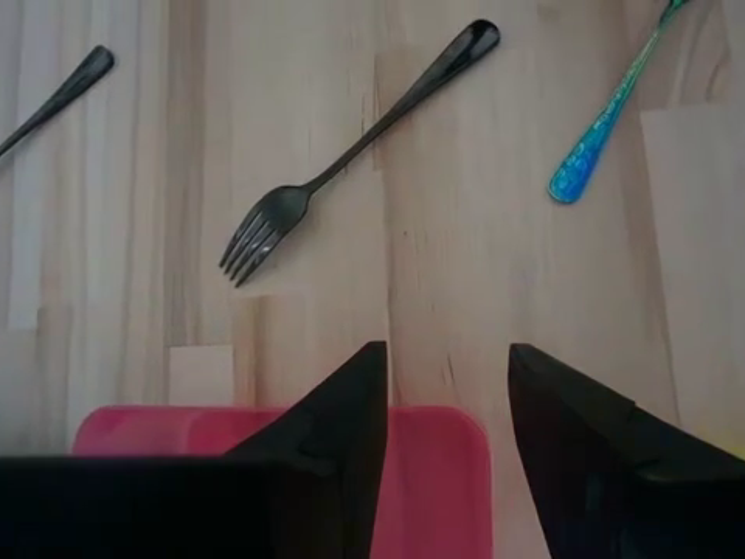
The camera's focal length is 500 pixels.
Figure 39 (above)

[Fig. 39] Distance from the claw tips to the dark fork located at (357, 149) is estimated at 20.6 centimetres.
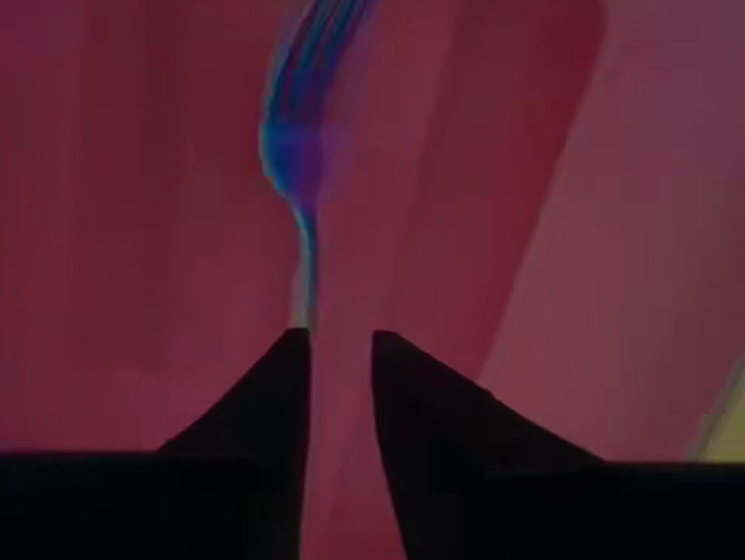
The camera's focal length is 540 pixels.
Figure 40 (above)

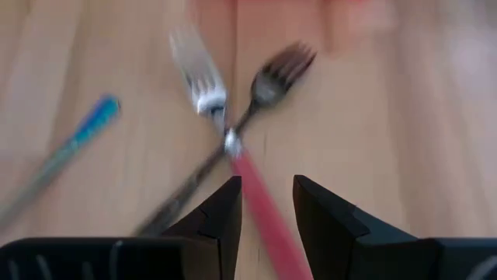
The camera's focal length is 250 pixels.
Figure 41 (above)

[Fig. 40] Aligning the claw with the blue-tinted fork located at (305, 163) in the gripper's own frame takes 1.0 centimetres to the left and 3.1 centimetres up.
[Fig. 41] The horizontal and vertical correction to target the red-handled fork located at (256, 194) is 0.4 centimetres to the left and 3.5 centimetres down.
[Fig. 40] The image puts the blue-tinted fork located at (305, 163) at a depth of 15.2 centimetres.
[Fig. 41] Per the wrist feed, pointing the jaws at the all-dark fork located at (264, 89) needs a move up.
